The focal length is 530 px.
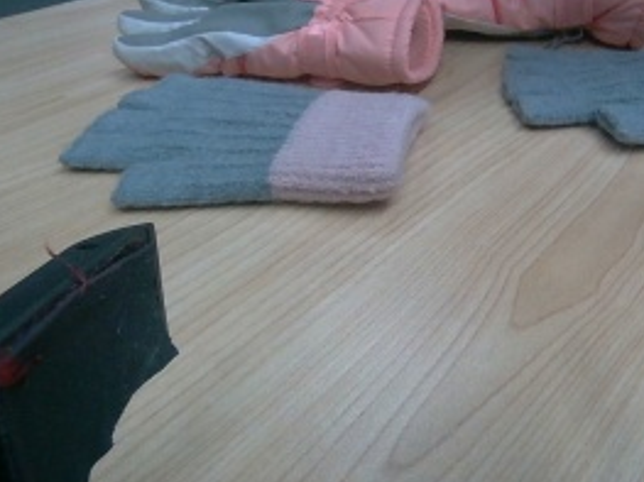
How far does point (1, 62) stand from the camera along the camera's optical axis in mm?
369

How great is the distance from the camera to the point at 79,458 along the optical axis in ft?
0.23

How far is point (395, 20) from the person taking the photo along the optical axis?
261 millimetres

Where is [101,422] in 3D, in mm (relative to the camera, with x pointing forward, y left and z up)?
(75, 29, -24)

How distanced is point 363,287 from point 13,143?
20.5 cm

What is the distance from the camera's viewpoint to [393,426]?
0.14 m

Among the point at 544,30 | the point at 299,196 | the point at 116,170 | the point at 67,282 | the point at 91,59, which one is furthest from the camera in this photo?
the point at 91,59

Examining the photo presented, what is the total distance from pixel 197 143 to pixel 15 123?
12.0cm

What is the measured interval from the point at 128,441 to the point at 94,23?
37.7cm

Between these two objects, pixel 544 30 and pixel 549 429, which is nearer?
pixel 549 429

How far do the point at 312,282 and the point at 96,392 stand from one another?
112mm

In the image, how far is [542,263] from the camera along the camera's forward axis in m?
0.18

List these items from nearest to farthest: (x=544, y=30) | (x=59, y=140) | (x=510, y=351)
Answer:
(x=510, y=351)
(x=59, y=140)
(x=544, y=30)

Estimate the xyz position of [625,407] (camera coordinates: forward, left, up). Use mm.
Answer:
(136, -81, -45)

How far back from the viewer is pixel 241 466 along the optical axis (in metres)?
0.14

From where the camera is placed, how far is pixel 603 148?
0.762 ft

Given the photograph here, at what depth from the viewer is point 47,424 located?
0.214ft

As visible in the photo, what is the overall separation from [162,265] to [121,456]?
7.1 centimetres

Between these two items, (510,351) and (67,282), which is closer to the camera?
(67,282)

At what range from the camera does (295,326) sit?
6.64 inches

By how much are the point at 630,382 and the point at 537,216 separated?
0.08 meters

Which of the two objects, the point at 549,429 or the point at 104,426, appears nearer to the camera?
the point at 104,426

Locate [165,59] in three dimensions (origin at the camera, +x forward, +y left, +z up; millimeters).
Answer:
(314, 90, 105)
